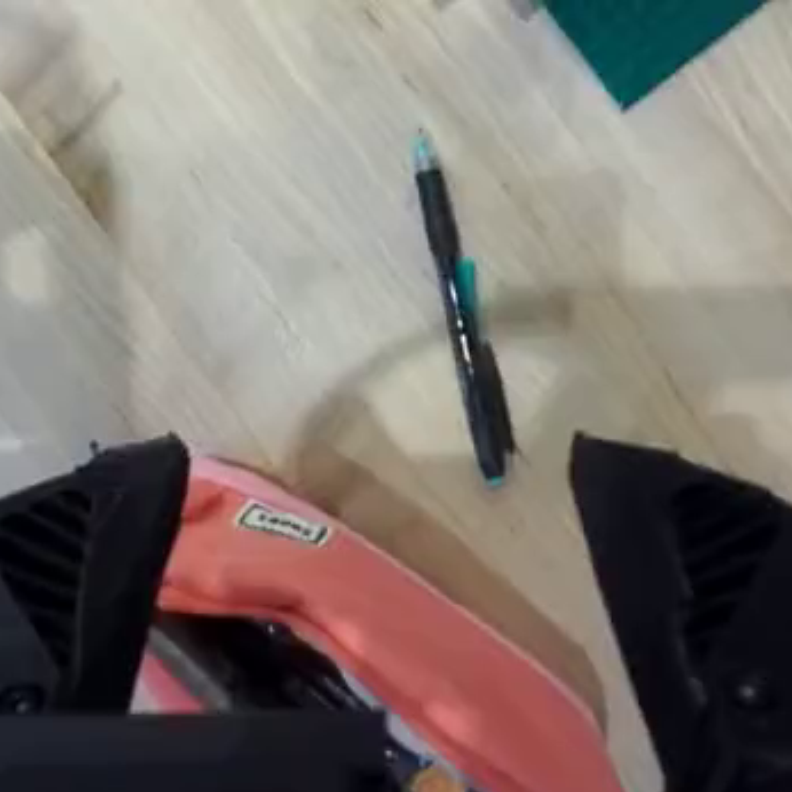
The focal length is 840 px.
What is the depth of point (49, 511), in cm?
15.2
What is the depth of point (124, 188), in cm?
36.6
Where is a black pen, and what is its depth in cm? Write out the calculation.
Position in the image: (461, 310)
Opposite edges: (424, 130), (501, 479)
Size in pixels = √((501 − 424)² + (479 − 130)²) = 357 px
Physical size ≈ 14.6 cm
Distance from the camera = focal length × physical size / size in pixels = 840 × 14.6 / 357 = 34.4 cm
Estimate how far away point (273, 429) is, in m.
0.365
